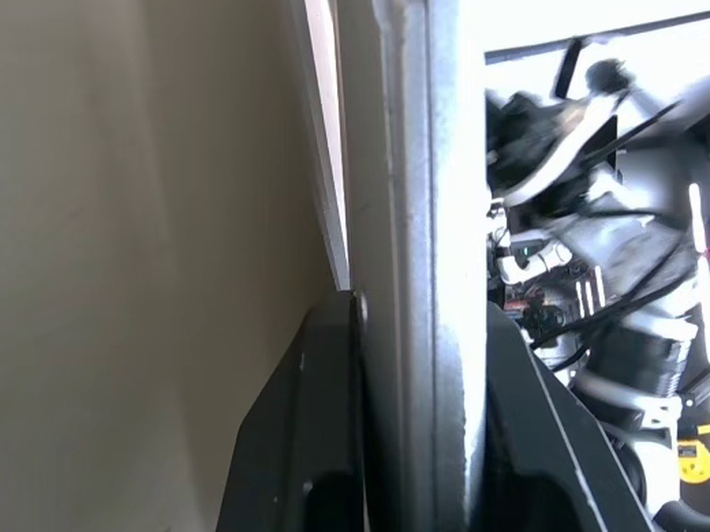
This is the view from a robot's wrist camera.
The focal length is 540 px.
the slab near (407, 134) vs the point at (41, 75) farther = The point at (41, 75).
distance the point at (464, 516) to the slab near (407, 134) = 43 mm.
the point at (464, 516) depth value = 62 mm.
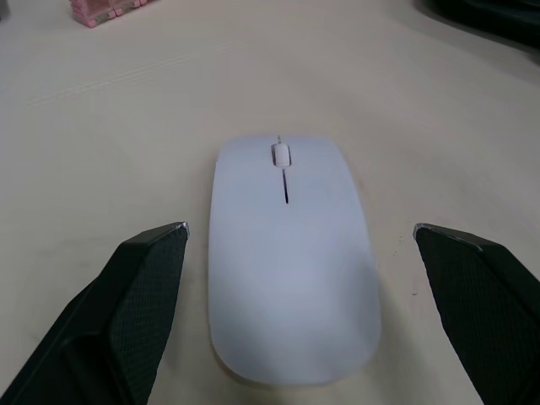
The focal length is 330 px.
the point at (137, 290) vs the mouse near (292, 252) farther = The mouse near (292, 252).
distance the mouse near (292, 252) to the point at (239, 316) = 29 mm.
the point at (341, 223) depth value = 127 mm.
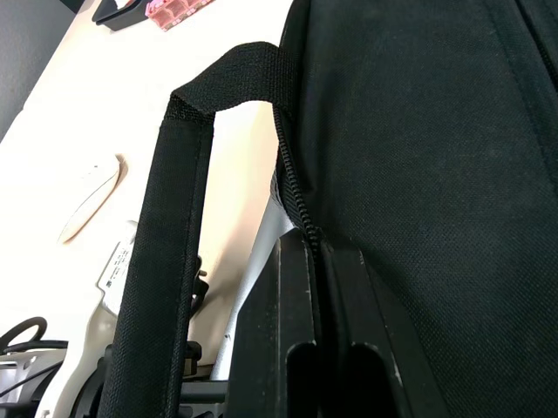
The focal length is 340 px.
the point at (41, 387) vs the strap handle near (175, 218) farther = The point at (41, 387).
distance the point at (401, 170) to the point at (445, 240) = 26 mm.
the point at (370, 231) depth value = 101 mm.
